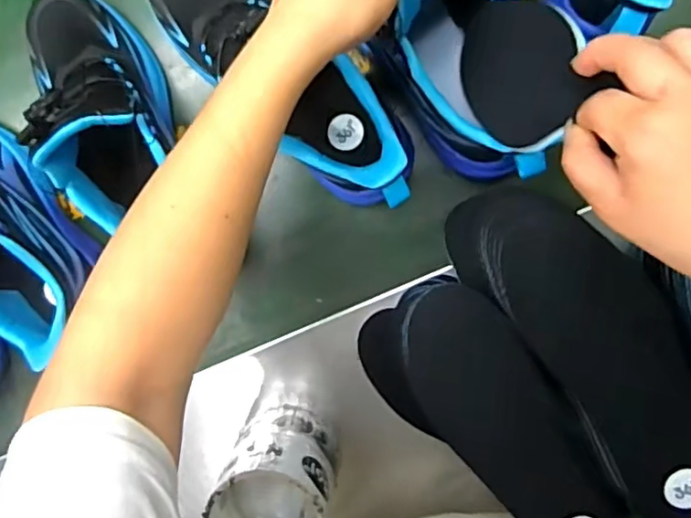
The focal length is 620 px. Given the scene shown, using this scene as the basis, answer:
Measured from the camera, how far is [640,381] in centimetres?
41.3

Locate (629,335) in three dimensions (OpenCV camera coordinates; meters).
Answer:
(0.184, 0.050, 0.412)

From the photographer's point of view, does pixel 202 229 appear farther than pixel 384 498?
No

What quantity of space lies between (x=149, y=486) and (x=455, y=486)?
0.35m

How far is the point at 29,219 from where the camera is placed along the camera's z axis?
461 mm

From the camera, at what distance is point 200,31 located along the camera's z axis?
1.446 feet

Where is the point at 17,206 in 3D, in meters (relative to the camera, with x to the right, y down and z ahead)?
(-0.252, -0.040, 0.460)

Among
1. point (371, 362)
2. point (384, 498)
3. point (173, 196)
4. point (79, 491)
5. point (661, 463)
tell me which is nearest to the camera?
point (79, 491)

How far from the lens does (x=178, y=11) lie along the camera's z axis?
448mm

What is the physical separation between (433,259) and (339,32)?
0.781 feet

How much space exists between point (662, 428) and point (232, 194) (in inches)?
12.56

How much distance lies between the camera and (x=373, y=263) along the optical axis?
1.711ft

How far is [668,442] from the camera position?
0.41 m

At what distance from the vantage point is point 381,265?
51.9cm

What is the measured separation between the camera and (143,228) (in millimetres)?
268

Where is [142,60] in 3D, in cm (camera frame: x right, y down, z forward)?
(-16.0, -15.6, 47.4)

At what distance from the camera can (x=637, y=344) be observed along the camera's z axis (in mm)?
411

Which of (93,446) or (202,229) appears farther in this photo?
(202,229)

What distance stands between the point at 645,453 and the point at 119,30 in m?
0.48

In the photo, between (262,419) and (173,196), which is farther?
(262,419)

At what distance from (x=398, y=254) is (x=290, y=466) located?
0.636ft

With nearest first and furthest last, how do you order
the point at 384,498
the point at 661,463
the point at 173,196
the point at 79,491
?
1. the point at 79,491
2. the point at 173,196
3. the point at 661,463
4. the point at 384,498

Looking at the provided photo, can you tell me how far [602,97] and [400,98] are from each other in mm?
239
